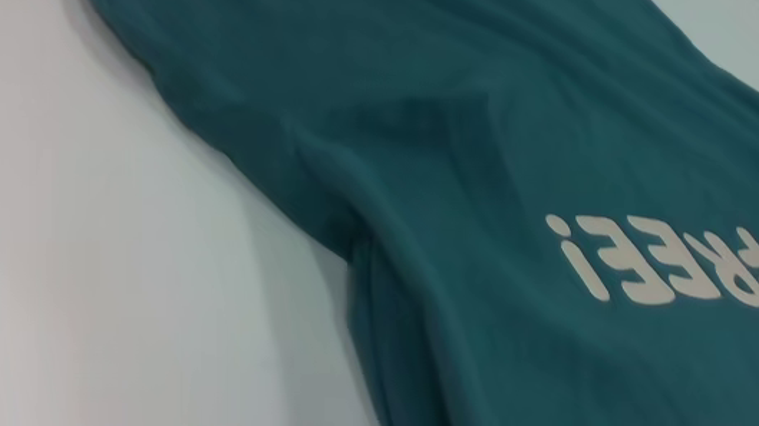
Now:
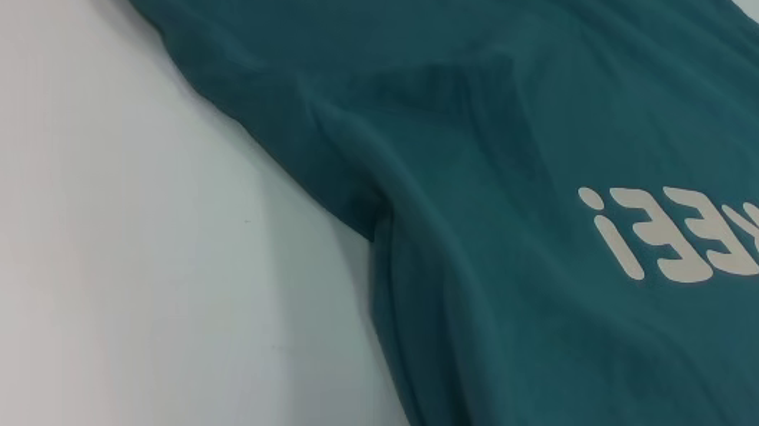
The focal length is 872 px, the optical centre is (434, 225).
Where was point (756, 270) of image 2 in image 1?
[717, 294]
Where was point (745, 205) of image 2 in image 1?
[706, 234]
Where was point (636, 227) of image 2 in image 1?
[601, 252]
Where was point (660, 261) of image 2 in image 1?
[624, 284]
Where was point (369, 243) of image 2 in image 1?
[347, 263]
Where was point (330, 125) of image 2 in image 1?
[310, 154]
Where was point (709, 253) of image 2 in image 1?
[671, 277]
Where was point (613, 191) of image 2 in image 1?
[579, 219]
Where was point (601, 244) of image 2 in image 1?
[568, 267]
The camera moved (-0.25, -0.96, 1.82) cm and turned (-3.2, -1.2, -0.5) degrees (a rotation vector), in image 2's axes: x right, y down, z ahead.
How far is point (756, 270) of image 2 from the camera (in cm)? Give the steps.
In image 1: (717, 294)
Lens distortion: small
With the camera's turn undone = (717, 294) rotated by (3.2, 1.2, 0.5) degrees = (736, 248)
Disparity in y = 248 - 270 = -22 px
Pixels from centre = 248 - 225 = 23 px
Depth = (focal length * move down - pixels from centre * move ahead) / disparity = (872 * (-0.96) - 23 * 1.82) / (-22) = (-837.12 - 41.86) / (-22) = -878.98 / (-22) = 40.0 cm
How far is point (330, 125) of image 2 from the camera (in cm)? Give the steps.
In image 1: (310, 154)
Lens distortion: small
With the camera's turn undone = (310, 154) rotated by (3.2, 1.2, 0.5) degrees = (329, 104)
Disparity in y = 104 - 125 = -21 px
Pixels from centre = 104 - 225 = -121 px
Depth = (focal length * move down - pixels from centre * move ahead) / disparity = (872 * (-0.96) - (-121) * 1.82) / (-21) = (-837.12 - (-220.22)) / (-21) = -616.9 / (-21) = 29.4 cm
